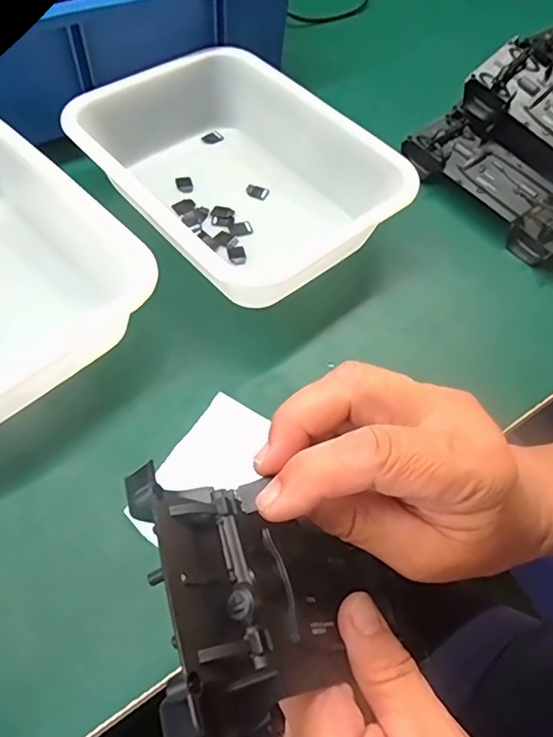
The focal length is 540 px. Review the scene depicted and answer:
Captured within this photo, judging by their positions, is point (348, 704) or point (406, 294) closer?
point (348, 704)

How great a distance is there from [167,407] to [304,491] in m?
0.198

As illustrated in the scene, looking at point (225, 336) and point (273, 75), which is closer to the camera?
point (225, 336)

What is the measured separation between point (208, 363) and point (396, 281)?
167 millimetres

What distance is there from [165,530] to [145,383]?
0.217 meters

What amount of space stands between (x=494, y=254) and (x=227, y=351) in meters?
0.241

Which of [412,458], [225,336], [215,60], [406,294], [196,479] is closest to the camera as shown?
[412,458]

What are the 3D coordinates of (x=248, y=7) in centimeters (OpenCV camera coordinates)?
(-2.5, -32.1, 48.0)

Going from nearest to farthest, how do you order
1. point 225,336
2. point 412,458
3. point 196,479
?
point 412,458 → point 196,479 → point 225,336

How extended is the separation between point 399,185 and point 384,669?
1.090ft

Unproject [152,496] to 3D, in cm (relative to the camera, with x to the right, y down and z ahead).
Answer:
(-3.6, 3.8, 15.8)

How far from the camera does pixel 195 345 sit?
14.92 inches

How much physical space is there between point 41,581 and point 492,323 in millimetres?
358

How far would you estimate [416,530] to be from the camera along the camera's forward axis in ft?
0.633

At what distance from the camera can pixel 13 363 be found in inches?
14.42

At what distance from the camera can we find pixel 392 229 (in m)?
0.449

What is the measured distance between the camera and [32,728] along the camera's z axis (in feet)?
0.877

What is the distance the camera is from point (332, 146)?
445mm

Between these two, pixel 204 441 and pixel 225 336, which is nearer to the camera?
pixel 204 441

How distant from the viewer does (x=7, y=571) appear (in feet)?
0.982

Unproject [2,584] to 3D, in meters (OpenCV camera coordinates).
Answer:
(-0.150, 0.118, 0.296)

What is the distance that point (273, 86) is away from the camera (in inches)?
18.39

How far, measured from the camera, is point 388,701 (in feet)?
0.622
